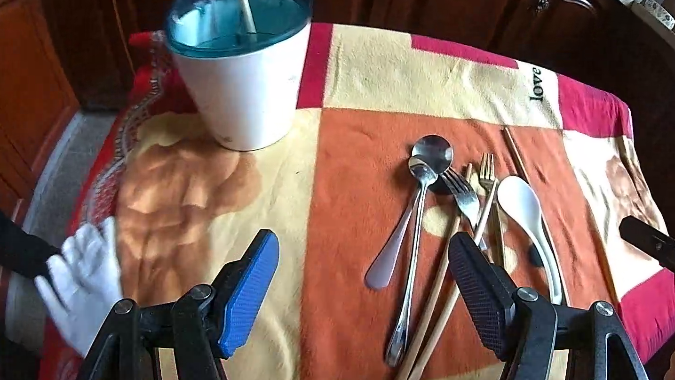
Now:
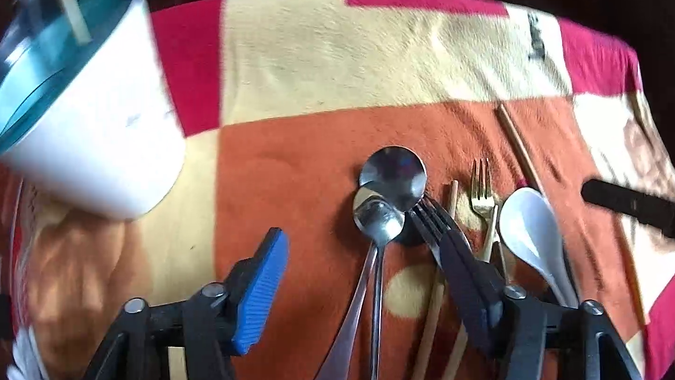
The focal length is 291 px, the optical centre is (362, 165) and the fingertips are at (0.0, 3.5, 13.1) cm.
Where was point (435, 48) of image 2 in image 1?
[465, 84]
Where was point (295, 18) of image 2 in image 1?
[379, 49]
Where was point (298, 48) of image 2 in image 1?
[378, 69]
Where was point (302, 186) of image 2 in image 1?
[375, 149]
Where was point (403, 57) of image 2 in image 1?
[444, 86]
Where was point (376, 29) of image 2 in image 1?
[429, 66]
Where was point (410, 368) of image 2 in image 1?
[435, 271]
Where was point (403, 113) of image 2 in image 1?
[440, 121]
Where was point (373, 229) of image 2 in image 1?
[420, 177]
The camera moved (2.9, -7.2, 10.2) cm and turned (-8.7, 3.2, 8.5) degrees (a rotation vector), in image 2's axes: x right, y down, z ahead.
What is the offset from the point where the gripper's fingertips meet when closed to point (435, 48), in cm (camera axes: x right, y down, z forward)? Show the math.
In image 1: (465, 84)
Lens distortion: too large to triangulate
Depth ≈ 22.7 cm
Right of the camera ≈ 6.2 cm
Down from the camera ≈ -9.9 cm
From the fingertips = (right, down, depth) - fingertips = (6.2, -9.9, 22.7) - (0.0, 3.5, 13.1) = (6.2, -13.4, 9.6) cm
Between the fingers? no
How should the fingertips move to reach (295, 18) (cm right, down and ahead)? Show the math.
In image 1: (379, 49)
Lens distortion: too large to triangulate
Depth ≈ 19.6 cm
Right of the camera ≈ -5.1 cm
Down from the camera ≈ -11.2 cm
From the fingertips = (right, down, depth) - fingertips = (-5.1, -11.2, 19.6) - (0.0, 3.5, 13.1) = (-5.1, -14.7, 6.5) cm
Between the fingers? no
